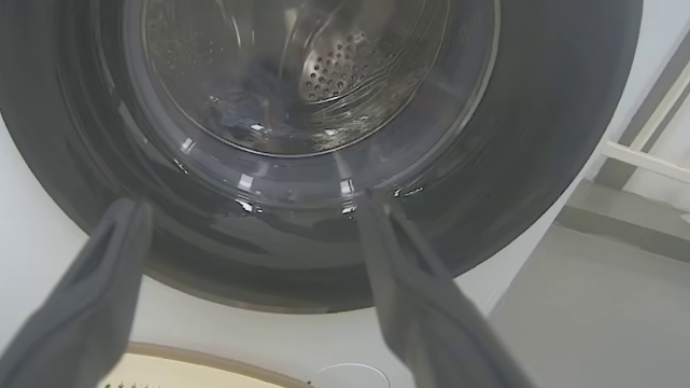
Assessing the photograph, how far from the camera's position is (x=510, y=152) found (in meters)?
0.431

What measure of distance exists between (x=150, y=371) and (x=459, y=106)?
14.42 inches

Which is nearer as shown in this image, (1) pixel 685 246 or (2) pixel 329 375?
(2) pixel 329 375

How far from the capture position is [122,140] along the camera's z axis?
0.385m

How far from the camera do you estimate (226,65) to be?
39.2 centimetres

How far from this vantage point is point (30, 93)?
1.112 ft

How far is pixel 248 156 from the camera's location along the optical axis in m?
0.435

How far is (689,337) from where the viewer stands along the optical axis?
119.3 centimetres

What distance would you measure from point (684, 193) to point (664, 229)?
6.55 inches

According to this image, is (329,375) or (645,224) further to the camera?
(645,224)

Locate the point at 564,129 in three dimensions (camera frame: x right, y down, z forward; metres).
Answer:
(0.167, -0.050, 0.422)

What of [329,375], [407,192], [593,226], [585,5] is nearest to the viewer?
[585,5]

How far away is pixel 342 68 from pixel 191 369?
315 mm

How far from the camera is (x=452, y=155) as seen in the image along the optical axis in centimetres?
44.0

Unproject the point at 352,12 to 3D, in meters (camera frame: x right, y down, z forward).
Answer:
(0.007, -0.137, 0.384)

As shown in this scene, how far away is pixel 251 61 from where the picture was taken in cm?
39.4

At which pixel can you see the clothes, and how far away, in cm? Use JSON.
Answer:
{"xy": [238, 110], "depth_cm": 41.3}

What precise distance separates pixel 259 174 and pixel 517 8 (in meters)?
0.238
